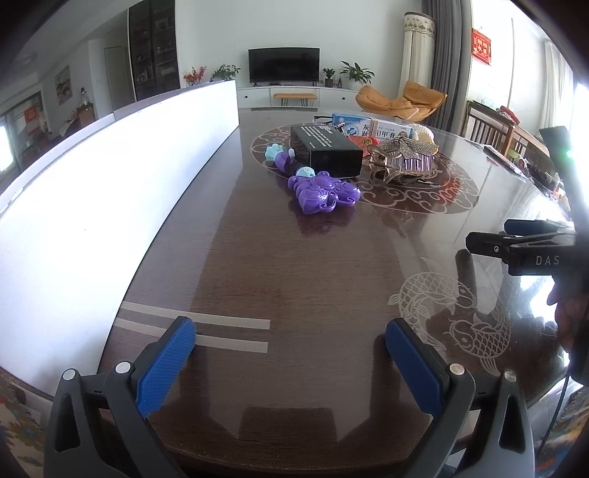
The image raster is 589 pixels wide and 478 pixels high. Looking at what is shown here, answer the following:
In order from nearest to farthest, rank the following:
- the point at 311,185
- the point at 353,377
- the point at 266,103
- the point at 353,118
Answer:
the point at 353,377 < the point at 311,185 < the point at 353,118 < the point at 266,103

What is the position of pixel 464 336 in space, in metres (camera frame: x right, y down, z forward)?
(0.111, 0.052, 0.104)

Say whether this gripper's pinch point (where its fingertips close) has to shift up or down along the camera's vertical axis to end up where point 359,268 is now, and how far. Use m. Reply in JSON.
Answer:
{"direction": "up", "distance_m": 0.026}

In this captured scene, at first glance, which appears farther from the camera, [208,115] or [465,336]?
[208,115]

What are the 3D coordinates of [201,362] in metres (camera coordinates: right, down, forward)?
(-0.044, 0.055, 0.101)

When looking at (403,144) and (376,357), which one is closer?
(376,357)

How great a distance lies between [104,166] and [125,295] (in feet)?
0.29

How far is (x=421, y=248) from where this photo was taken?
0.16 m

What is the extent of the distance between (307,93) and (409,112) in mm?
1280

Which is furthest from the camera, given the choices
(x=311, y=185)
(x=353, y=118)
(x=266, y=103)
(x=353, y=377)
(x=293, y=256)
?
(x=266, y=103)

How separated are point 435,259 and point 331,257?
0.09 metres

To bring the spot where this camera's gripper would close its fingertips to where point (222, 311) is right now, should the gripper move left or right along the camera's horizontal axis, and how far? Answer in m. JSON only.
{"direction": "left", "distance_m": 0.037}

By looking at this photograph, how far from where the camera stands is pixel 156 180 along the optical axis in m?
0.16

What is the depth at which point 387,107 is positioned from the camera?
1.55 m

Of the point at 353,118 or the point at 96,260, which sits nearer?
the point at 96,260

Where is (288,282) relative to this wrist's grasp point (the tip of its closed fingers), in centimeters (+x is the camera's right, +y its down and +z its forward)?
(0.0, -1.8, 0.7)

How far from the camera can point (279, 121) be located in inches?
16.09

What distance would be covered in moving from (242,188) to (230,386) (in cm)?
17.9

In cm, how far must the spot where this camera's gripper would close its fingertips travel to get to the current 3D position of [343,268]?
4.6

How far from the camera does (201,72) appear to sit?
2136 mm

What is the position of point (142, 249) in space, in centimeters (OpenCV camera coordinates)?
(-11.2, -0.4, 14.8)

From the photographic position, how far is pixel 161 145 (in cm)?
15.6

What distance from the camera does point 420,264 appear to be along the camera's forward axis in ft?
0.48

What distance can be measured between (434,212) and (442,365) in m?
0.18

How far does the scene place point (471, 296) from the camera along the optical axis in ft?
0.41

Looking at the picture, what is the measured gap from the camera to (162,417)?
7.8 cm

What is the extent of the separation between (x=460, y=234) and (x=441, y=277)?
0.238 ft
